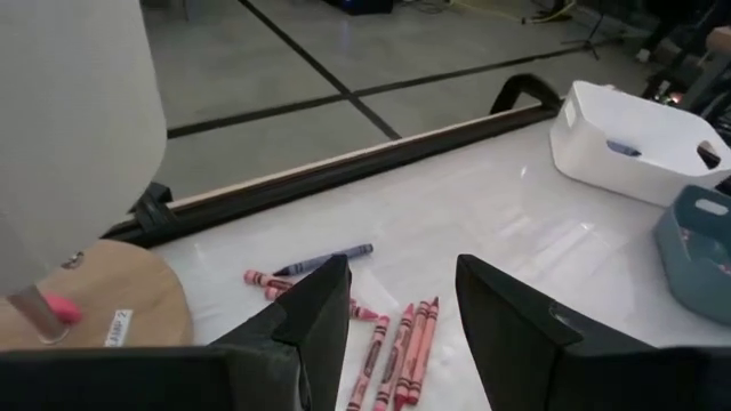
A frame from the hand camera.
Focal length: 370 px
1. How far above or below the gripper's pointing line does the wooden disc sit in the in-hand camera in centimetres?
7.2 down
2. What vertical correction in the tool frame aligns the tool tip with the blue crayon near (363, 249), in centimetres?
9.2 down
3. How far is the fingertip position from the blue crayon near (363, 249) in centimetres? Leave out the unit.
22.3
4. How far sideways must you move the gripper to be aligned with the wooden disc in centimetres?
17.5 left
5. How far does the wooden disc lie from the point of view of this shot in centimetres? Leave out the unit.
24.5
